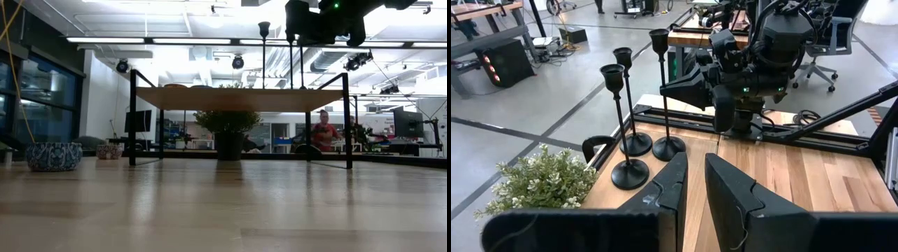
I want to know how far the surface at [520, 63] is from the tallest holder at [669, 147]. ~128.9 inches
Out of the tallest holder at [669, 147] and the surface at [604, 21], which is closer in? Should be the tallest holder at [669, 147].
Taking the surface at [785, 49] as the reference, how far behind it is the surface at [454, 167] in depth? Looks like 57.7 inches.
